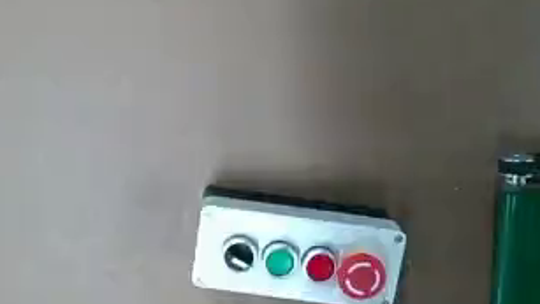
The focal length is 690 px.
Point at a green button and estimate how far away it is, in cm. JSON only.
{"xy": [280, 260], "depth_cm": 55.4}
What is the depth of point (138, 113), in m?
0.61
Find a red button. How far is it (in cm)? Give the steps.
Position in the image: (363, 278)
Endpoints: (338, 276), (386, 276)
Span in the image = 386 − 338 = 48 px
True span ≈ 3.8 cm
Depth = focal length × true span / span in the image = 690 × 3.8 / 48 = 54.6 cm
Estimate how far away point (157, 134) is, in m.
0.61
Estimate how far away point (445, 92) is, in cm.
60.2
